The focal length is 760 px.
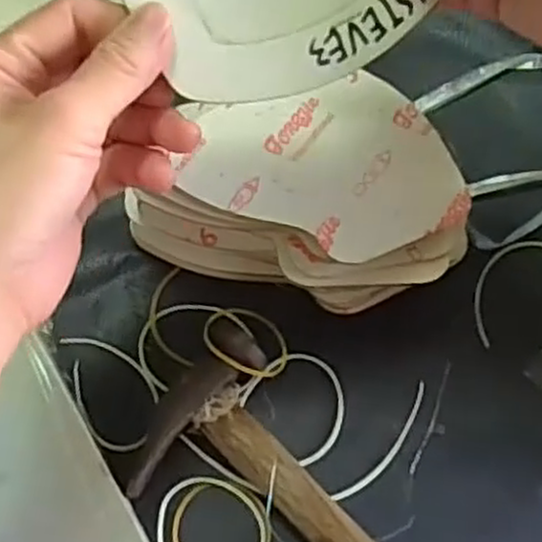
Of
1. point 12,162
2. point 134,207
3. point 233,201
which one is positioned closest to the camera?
point 12,162

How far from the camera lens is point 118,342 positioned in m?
0.398

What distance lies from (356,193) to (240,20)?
12.6 cm

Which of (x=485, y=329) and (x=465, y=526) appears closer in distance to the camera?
(x=465, y=526)

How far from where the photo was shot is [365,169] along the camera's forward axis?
366 millimetres

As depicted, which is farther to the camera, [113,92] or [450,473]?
[450,473]

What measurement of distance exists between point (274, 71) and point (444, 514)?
22.2 cm

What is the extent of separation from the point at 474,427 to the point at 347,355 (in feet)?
0.225

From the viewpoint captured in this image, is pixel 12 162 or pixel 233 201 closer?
pixel 12 162

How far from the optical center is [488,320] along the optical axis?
406 millimetres

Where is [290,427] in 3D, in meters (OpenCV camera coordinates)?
(0.009, 0.075, 0.379)

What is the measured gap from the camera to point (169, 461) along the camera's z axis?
37.1 cm

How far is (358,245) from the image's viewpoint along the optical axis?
35.0cm

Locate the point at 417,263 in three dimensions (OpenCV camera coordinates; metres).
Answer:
(0.068, -0.004, 0.363)

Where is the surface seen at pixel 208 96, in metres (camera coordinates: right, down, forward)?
(-0.022, -0.061, 0.259)

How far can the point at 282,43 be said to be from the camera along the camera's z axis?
0.852 ft

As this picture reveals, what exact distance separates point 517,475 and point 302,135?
190 millimetres

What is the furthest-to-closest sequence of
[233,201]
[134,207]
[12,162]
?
[134,207]
[233,201]
[12,162]

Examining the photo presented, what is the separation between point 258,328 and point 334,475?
0.080 meters

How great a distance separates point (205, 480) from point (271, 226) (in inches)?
4.89

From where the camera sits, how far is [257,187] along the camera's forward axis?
0.361 m

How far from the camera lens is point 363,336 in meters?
0.402

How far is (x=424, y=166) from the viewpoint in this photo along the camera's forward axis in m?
0.368
